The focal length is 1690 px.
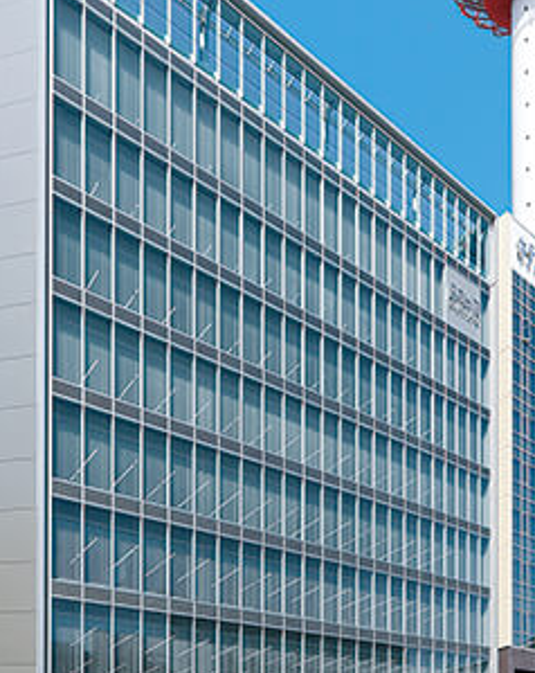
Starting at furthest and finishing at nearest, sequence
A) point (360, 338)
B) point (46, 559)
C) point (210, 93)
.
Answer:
point (360, 338)
point (210, 93)
point (46, 559)

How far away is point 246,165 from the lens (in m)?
62.3

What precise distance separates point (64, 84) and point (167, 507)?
562 inches

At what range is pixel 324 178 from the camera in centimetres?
6914

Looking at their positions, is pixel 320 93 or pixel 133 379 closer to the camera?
pixel 133 379

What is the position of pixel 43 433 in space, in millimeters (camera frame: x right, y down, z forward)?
(-6441, 2773, 48847)

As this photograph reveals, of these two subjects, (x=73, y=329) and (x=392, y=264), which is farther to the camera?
(x=392, y=264)

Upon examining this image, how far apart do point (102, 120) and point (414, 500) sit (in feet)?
98.7

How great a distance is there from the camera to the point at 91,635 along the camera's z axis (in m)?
50.9

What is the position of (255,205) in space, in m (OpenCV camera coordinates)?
(-0.46, -4.85, 62.75)

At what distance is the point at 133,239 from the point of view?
54.4 m

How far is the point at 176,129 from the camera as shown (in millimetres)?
57507

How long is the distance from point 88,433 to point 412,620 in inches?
1117

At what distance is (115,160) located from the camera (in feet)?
176

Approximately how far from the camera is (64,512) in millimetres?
49858

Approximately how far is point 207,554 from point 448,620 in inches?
972

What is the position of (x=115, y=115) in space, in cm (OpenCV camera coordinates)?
(-486, -704, 5362)

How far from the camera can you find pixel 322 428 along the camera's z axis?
2665 inches

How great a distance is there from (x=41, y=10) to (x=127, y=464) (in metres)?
14.4

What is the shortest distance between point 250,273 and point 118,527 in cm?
1321

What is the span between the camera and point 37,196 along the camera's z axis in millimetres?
49269

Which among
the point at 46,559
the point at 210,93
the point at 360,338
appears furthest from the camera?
the point at 360,338

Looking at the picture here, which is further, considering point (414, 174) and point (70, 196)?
point (414, 174)
